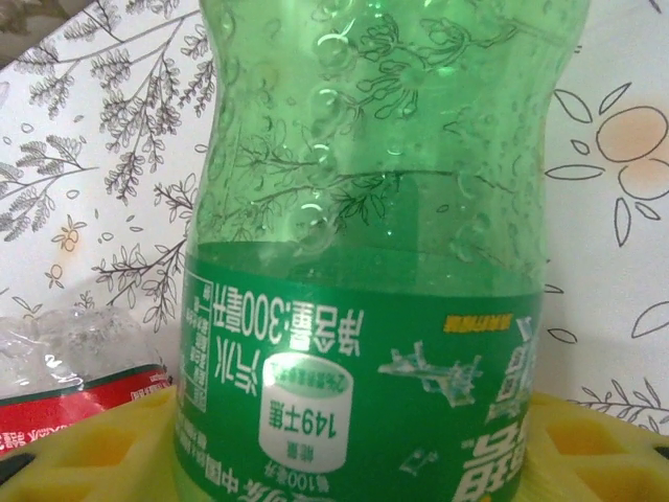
the flower-patterned counter at pixel (627, 241) camera depth (mm) ... 86
depth at the spot at (110, 147) (mm) ... 142
Distance (the spot at (110, 147), the flower-patterned counter at pixel (627, 241)) (mm) ... 156
the spot at (147, 47) to the spot at (585, 339) dist (mm) ... 153
the spot at (566, 224) observed depth (mm) ... 90
